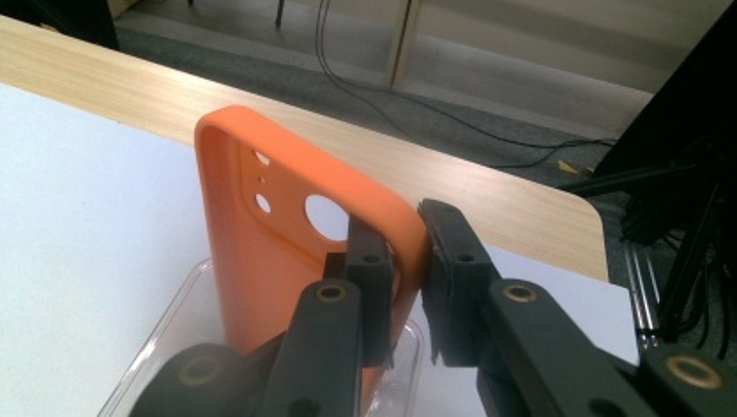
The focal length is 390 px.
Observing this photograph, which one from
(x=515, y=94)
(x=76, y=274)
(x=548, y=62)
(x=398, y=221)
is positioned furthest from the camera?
(x=515, y=94)

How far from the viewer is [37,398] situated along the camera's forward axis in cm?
18.4

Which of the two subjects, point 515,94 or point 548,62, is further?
point 515,94

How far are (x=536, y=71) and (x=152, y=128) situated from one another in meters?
1.744

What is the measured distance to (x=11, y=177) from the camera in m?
0.255

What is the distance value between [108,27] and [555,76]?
1719mm

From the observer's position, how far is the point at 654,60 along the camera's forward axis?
46.70 inches

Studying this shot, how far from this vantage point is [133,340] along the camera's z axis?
0.205 meters

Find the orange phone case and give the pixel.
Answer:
[278,235]

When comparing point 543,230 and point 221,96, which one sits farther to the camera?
point 221,96

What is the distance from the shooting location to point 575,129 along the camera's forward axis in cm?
151.0

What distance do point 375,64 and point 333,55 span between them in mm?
181

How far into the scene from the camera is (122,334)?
206mm

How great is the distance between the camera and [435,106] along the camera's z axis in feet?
4.910

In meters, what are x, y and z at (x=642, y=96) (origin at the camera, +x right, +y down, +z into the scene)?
(1.214, -0.498, 1.694)

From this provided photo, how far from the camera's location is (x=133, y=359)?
0.200 meters

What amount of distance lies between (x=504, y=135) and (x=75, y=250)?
4.708 ft

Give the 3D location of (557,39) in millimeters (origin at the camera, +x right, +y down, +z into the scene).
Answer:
(598, -535, 1209)
